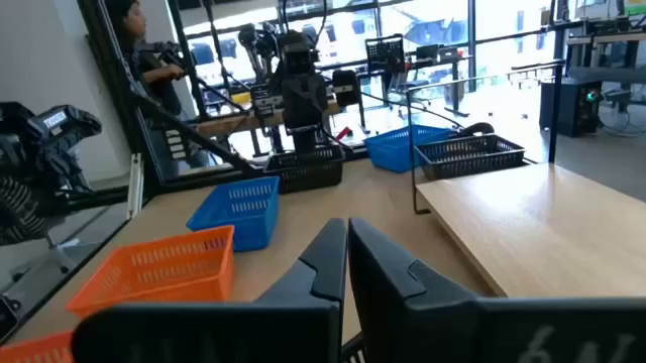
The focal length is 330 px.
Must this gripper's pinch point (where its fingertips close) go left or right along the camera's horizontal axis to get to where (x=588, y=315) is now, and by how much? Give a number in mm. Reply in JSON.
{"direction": "right", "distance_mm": 18}

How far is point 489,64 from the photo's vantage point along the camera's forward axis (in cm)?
355.1

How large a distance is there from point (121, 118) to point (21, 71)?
3226 millimetres

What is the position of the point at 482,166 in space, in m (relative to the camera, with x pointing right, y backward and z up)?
(0.267, -0.547, 0.026)

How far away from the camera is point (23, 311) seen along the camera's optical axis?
405 millimetres

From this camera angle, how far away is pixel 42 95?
2.970 m

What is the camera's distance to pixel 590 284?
0.851ft

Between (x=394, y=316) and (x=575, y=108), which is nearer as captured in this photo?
(x=394, y=316)

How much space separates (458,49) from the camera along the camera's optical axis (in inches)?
136.47

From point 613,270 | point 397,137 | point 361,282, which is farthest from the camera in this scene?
point 397,137

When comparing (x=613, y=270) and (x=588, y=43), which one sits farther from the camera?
(x=588, y=43)

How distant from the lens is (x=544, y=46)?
3.515 m

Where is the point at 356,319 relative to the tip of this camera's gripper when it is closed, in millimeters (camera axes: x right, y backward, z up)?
(23, -213, -116)

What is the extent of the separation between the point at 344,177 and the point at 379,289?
611mm

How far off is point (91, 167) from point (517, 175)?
4.103 m

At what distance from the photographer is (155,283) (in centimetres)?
43.5

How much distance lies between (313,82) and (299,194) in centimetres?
21.3

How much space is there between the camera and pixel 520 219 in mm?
365

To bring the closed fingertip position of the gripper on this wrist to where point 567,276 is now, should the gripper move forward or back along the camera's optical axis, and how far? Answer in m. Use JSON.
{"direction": "forward", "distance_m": 0.163}

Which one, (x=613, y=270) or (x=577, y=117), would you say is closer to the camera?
(x=613, y=270)

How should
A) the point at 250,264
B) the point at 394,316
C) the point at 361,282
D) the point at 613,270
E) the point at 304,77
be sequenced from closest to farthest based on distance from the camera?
the point at 394,316, the point at 361,282, the point at 613,270, the point at 250,264, the point at 304,77

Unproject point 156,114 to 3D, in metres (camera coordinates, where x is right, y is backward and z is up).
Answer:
(-0.371, -0.730, 0.152)

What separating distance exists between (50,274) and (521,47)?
4270 mm

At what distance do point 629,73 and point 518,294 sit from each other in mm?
4015

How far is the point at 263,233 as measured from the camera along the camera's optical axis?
46.0 centimetres

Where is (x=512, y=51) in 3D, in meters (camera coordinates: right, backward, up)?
(2.051, -3.527, 1.414)

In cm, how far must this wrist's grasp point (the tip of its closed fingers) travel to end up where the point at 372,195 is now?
48.2
